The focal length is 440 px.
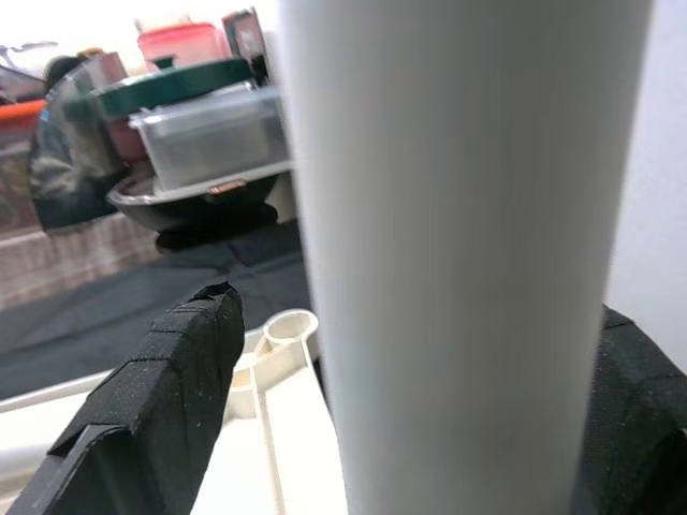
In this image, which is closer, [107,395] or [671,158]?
[107,395]

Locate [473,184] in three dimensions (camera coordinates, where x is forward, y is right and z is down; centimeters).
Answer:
(4.7, 1.4, -0.7)

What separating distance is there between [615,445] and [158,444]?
0.07m

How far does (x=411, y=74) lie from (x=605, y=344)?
0.06 meters

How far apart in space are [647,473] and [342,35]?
7.3 centimetres

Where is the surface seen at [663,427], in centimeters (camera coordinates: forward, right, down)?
(6.0, 4.4, 2.5)

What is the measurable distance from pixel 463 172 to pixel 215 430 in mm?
70

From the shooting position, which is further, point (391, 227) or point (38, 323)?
point (38, 323)

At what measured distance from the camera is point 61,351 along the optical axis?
515 millimetres

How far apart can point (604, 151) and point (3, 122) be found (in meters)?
1.18

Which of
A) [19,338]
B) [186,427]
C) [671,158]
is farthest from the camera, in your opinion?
[19,338]

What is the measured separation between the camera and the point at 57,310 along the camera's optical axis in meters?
0.61

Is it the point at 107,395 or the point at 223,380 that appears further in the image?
the point at 223,380

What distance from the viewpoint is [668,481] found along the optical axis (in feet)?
0.20

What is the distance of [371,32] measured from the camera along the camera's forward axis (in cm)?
5.2

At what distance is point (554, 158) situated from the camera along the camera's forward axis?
0.05 metres

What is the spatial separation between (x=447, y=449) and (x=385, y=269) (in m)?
0.03

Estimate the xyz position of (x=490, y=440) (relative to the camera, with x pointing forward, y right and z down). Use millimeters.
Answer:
(61, 20, 27)

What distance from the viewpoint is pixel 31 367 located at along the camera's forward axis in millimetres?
492

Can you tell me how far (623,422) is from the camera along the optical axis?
0.07 m

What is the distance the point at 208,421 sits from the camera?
82 millimetres

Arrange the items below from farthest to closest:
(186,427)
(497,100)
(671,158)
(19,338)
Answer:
1. (19,338)
2. (671,158)
3. (186,427)
4. (497,100)

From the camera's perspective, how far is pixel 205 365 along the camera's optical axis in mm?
83
